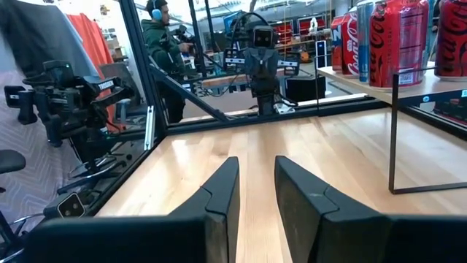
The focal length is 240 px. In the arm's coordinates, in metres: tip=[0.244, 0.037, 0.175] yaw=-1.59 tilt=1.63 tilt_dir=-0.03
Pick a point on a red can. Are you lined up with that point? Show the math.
Red can: at (399, 17)
Where the gripper would land, going straight down: below the image
Error right in the image: about 0.211 m
Error up in the image: about 0.229 m
Image right, in the arm's axes = (cos(yaw), sin(yaw)) = (cos(-1.59), sin(-1.59)) = (-0.019, -1.000)
Image up, in the arm's axes = (-sin(yaw), cos(yaw)) = (1.000, -0.019)
Move = error right * image right + error up * image up = 0.211 * (-0.019, -1.000) + 0.229 * (1.000, -0.019) = (0.225, -0.215) m
Goal = tip + move = (0.244, 0.037) + (0.225, -0.215) = (0.469, -0.178) m
Distance to move = sqrt(0.225^2 + (-0.215)^2) = 0.311 m
Lined up (within 0.02 m)? 0.311 >= 0.02, so no
